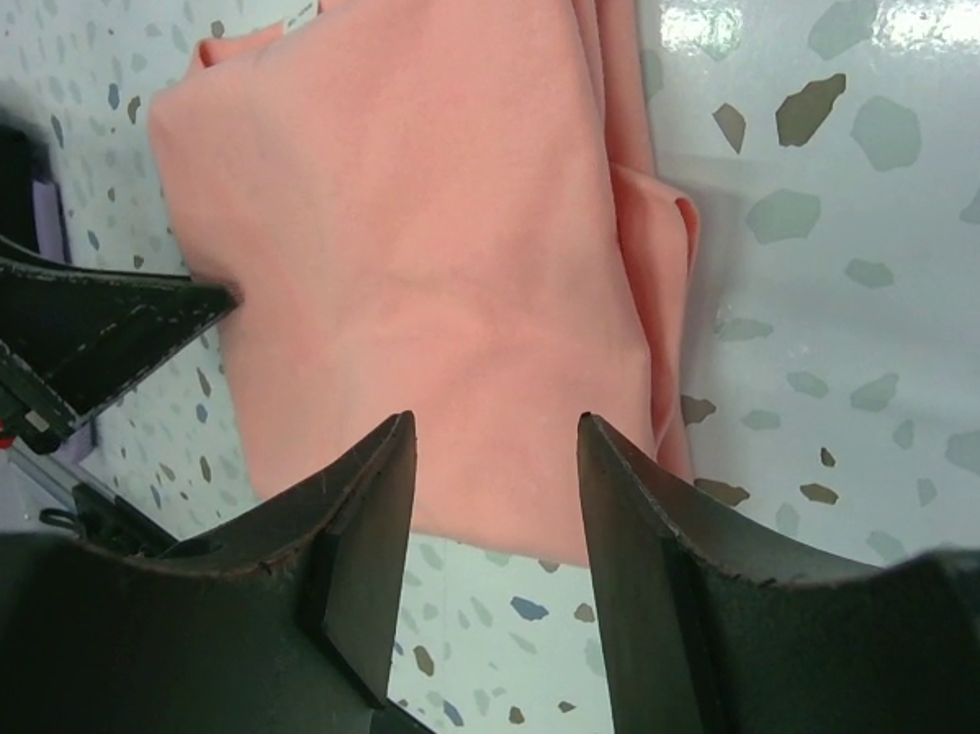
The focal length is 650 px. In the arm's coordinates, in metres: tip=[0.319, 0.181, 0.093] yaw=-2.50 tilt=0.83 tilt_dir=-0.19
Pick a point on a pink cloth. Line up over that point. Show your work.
Pink cloth: at (416, 174)
Spot straight below the gripper: (622, 359)
Gap right in the picture ≈ -0.074 m
Gap up in the picture ≈ 0.054 m
Picture right, in the arm's axes = (cos(yaw), sin(yaw)) = (cos(-2.50), sin(-2.50)) = (-0.801, -0.598)
Picture up, in the arm's axes = (-sin(yaw), cos(yaw)) = (0.598, -0.801)
Move = gap right × picture right + gap up × picture up = -0.074 × (-0.801, -0.598) + 0.054 × (0.598, -0.801) = (0.092, 0.001) m
Goal = tip + move = (0.319, 0.181) + (0.092, 0.001) = (0.411, 0.182) m
Length of the move = √(0.092² + 0.001²) = 0.092 m
Lined up before moving (within 0.02 m)? 0.092 ≥ 0.02, so no
